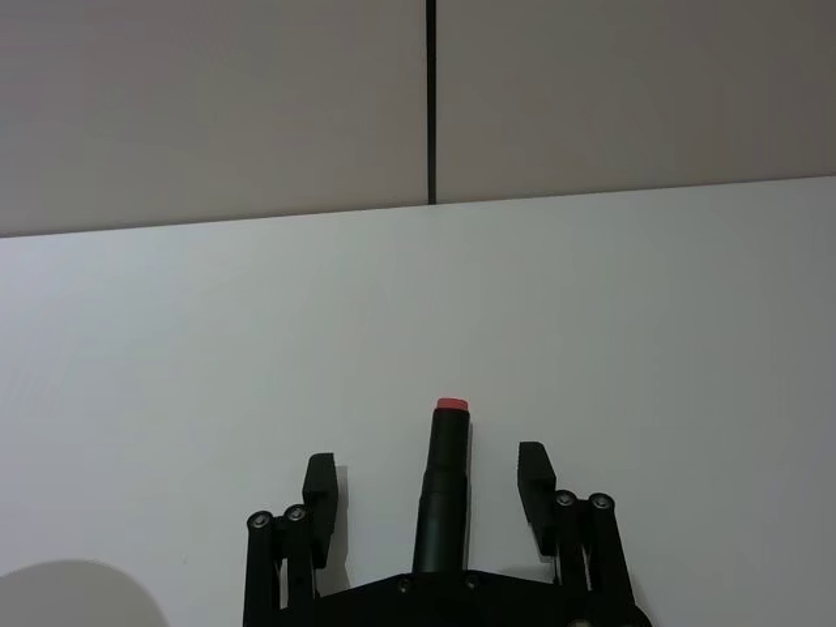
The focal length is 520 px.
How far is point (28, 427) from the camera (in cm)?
20.9
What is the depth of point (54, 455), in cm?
20.1
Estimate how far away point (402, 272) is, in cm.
25.4
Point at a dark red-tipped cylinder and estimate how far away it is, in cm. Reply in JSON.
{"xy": [442, 508], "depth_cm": 16.6}
